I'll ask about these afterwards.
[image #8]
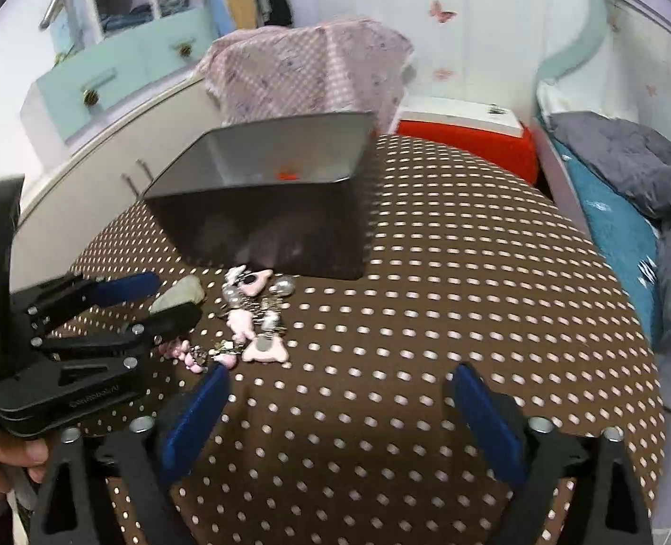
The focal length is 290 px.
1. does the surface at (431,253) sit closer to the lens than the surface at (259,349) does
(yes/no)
no
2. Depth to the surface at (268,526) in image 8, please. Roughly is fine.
roughly 9 centimetres
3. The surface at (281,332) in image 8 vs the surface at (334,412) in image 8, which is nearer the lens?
the surface at (334,412) in image 8
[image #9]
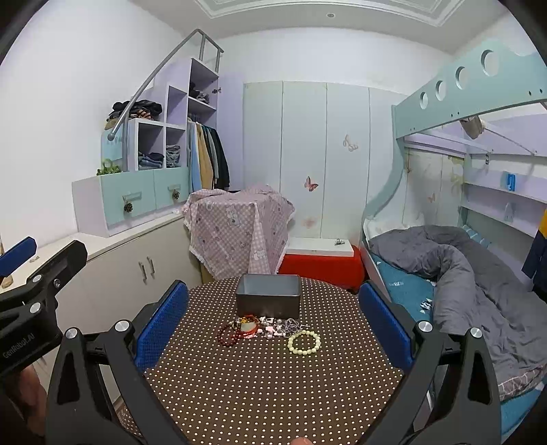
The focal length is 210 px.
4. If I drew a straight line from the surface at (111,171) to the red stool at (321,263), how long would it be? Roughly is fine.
roughly 156 centimetres
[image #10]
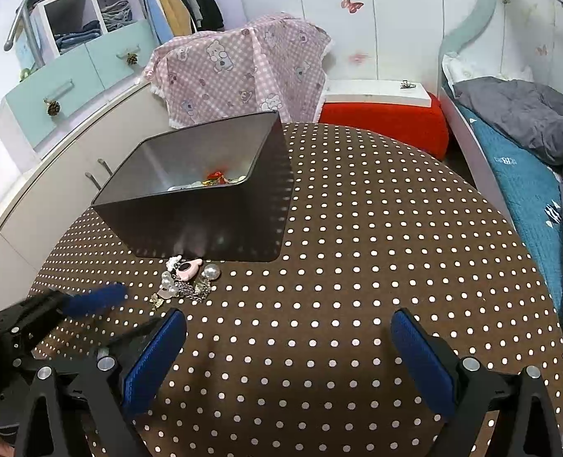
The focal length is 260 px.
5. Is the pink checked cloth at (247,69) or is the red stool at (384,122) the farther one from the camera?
the red stool
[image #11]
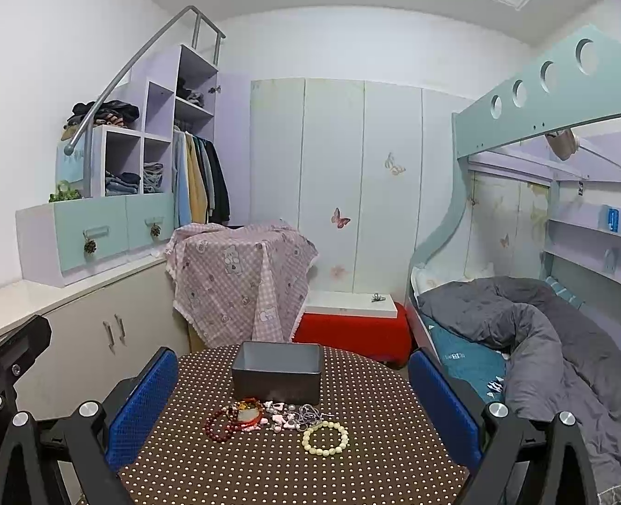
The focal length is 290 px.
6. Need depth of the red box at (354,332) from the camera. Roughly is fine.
roughly 160 centimetres
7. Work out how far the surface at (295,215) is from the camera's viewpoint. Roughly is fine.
roughly 187 centimetres
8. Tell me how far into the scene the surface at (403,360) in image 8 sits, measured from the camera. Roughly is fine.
roughly 14 centimetres
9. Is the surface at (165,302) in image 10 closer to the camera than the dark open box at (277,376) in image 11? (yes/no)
yes
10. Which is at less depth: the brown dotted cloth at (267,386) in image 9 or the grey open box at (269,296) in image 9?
the brown dotted cloth
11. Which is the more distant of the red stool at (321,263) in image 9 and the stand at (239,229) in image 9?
the red stool
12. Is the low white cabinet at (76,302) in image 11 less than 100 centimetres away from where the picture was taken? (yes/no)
yes
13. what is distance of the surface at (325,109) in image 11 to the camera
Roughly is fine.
roughly 171 centimetres
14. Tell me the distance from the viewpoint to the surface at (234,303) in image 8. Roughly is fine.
roughly 17 centimetres
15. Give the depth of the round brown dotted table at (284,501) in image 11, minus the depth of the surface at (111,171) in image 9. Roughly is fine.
-63 centimetres
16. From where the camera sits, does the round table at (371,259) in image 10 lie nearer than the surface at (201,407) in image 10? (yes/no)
no
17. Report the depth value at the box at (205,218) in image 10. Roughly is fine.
roughly 15 centimetres
